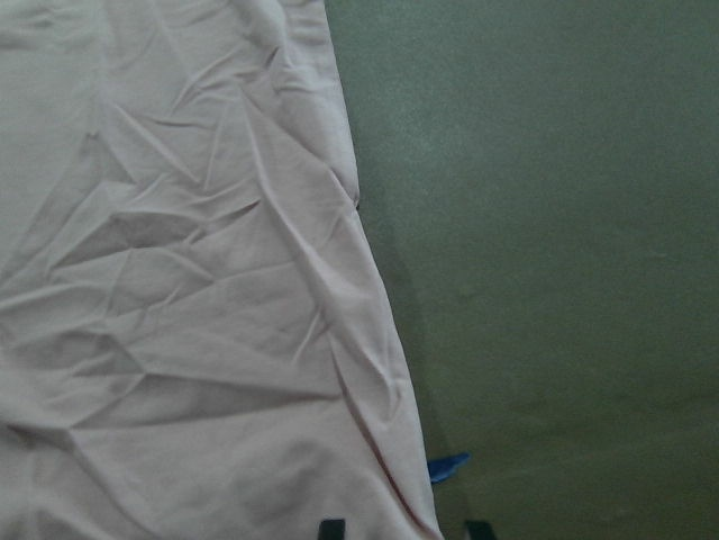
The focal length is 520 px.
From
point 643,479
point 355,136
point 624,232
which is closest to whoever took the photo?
point 643,479

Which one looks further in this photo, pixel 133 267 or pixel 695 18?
pixel 695 18

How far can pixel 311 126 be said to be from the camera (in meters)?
0.213

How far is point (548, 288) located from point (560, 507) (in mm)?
74

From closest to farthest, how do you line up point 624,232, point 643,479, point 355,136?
point 643,479 → point 624,232 → point 355,136

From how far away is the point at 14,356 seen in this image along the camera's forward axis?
0.192m

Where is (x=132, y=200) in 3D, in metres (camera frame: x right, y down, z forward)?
(-0.093, -0.027, 0.210)

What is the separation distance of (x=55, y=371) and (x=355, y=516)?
0.393 feet

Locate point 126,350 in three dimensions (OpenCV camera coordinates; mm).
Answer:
(-86, 30, 191)

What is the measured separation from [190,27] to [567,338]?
0.685ft

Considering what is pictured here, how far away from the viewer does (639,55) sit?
221mm

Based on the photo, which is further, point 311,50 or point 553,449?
point 311,50

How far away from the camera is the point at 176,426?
181 mm

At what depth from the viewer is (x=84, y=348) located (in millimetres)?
192

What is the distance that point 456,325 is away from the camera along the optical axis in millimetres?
188

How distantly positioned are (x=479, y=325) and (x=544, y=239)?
4.3 centimetres

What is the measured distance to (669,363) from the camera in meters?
0.180

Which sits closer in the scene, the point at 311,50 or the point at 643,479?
the point at 643,479

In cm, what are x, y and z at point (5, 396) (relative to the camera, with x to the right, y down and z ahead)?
(-12.8, 4.6, 18.7)

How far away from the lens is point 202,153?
21.5 cm

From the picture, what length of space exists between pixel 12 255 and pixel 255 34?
0.453 ft

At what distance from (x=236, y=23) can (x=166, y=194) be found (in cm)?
8.8

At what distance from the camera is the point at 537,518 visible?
166 millimetres
